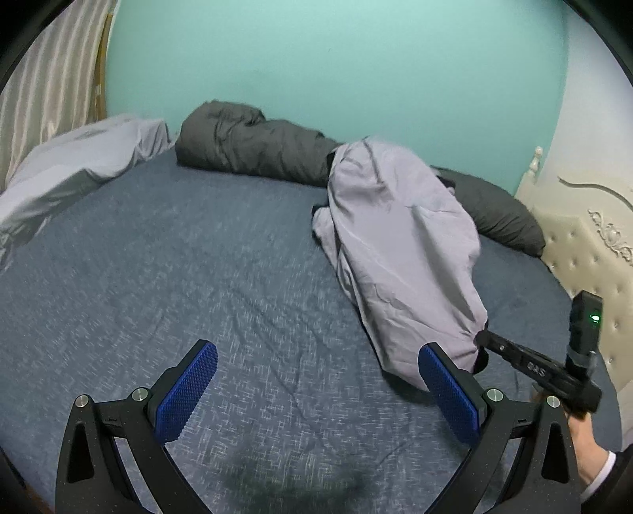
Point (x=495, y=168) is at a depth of 1043 mm.
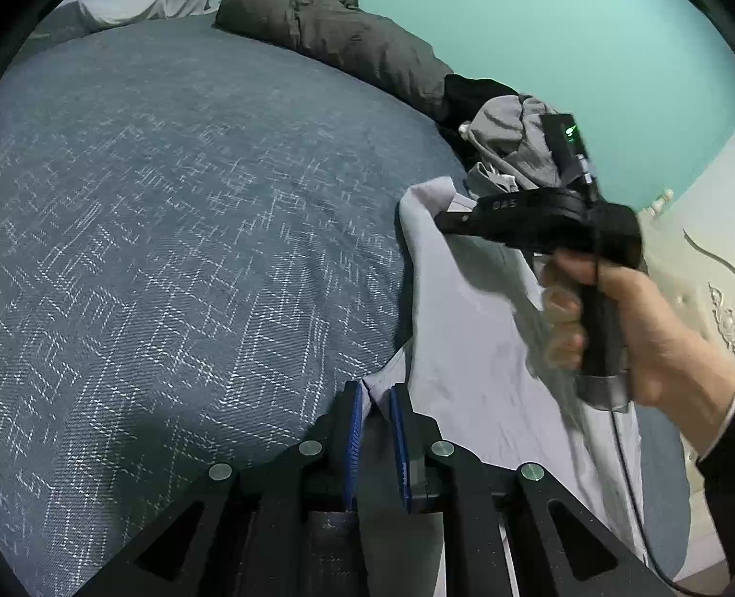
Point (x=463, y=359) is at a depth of 158 mm.
